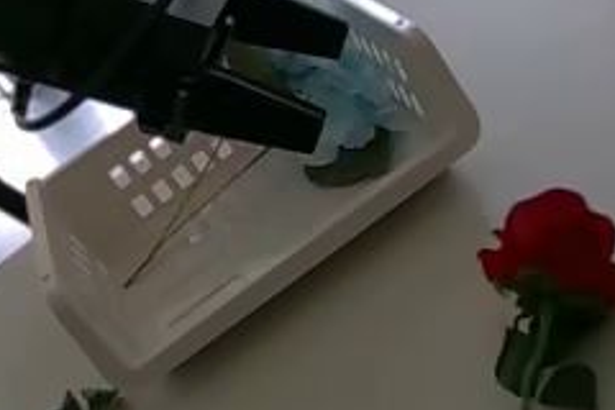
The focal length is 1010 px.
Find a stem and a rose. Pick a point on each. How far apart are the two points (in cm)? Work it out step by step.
Stem: at (544, 321), depth ~ 59.0 cm
Rose: at (557, 242), depth ~ 59.8 cm
Gap across the image ~ 4.7 cm
Depth gap = 59.8 - 59.0 = 0.8 cm
Distance = sqrt(gap across the image**2 + depth gap**2) = sqrt(4.7**2 + 0.8**2) = 4.8 cm
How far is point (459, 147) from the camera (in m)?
0.801
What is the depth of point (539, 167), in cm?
77.0
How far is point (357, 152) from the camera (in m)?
0.899
